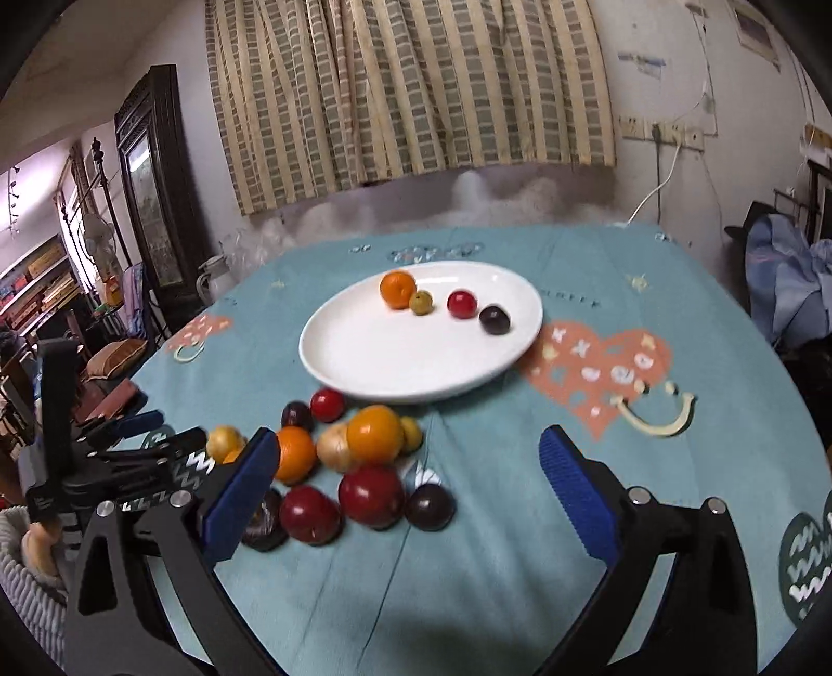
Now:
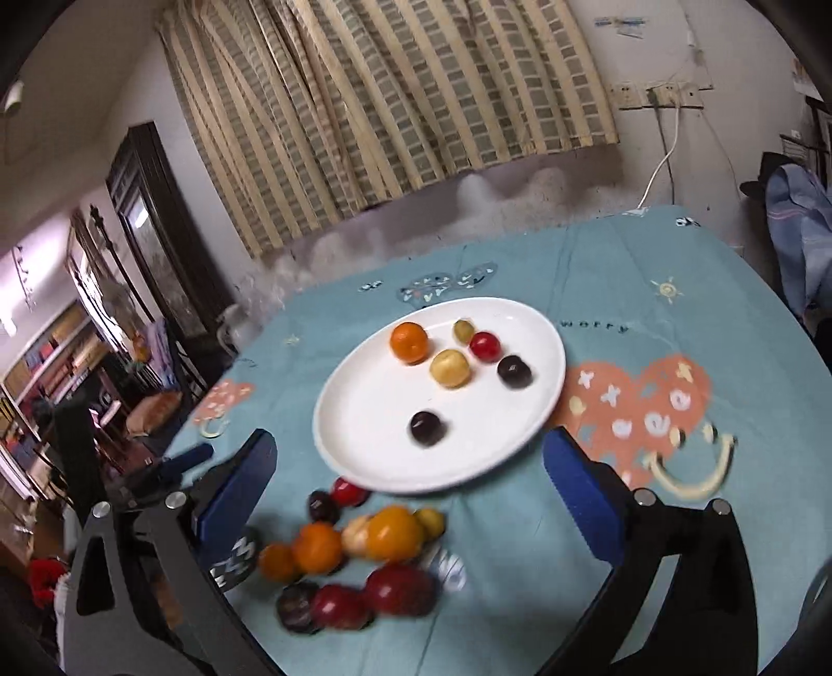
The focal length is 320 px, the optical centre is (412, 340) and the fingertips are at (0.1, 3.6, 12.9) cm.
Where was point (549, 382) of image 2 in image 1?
[525, 332]
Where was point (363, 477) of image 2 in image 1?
[344, 385]
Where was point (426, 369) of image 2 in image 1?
[411, 313]
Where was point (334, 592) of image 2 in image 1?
[304, 495]
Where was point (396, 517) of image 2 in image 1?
[379, 415]
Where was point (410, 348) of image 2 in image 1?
[399, 292]
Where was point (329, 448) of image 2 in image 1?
[312, 363]
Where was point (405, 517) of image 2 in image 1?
[388, 416]
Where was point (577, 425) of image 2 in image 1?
[549, 367]
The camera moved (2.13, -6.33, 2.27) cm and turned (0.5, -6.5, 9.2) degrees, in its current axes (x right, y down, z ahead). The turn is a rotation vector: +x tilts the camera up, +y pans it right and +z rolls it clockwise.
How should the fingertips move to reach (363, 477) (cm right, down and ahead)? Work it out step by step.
Match in image 1: (344, 385)
Lens distortion: too large to triangulate
Estimated depth ~ 24.0 cm
Right of the camera ~ -3.9 cm
Down from the camera ~ 11.1 cm
Offset = (right, down, depth) - fingertips = (-3.9, 11.1, 24.0) - (0.1, 3.6, 12.9) = (-4.0, 7.5, 11.1) cm
Between the fingers? no
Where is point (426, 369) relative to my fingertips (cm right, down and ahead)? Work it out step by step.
Match in image 1: (411, 313)
Lens distortion: small
Corrected for the turn = (411, 313) rotated by (-0.5, 6.5, -9.2) degrees = (443, 313)
Parallax in y = 313 - 369 = -56 px
Pixels from centre = 313 - 340 = -27 px
Depth = (focal length * move down - pixels from centre * move ahead) / parallax = (320 * (-6.33) - (-27) * 2.27) / (-56) = (-2025.6 - (-61.29)) / (-56) = -1964.31 / (-56) = 35.1 cm
Right of the camera = (x - centre x) * depth / focal length = (426 - 412) * 35.1 / 320 = 1.5 cm
Down from the camera = (y - centre y) * depth / focal length = (369 - 340) * 35.1 / 320 = 3.2 cm
Offset = (right, down, depth) - fingertips = (1.5, 3.2, 35.1) - (0.1, 3.6, 12.9) = (1.4, -0.4, 22.2) cm
Between the fingers? no
